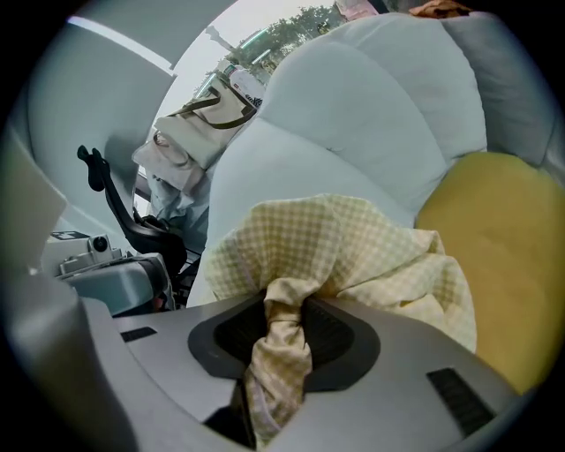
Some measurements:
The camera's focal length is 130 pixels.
1. I'm trying to tell which is farther from the camera, the spot at pixel (265, 116) or the spot at pixel (351, 169).
spot at pixel (265, 116)
2. Looking at this photo, what's the depth of the spot at pixel (191, 224), in metres? Just the number.
0.622
3. is the spot at pixel (235, 153) nearer to camera compared to the spot at pixel (342, 282)
no
4. Quick one: depth of the spot at pixel (256, 144), in metres? Just the number.
0.198
5. What's the camera's distance to the spot at pixel (265, 182), in metres? Just the number.
0.179
6. Tell me how far it is between the spot at pixel (342, 282) and the spot at pixel (256, 144). [metres] Just the number.
0.228
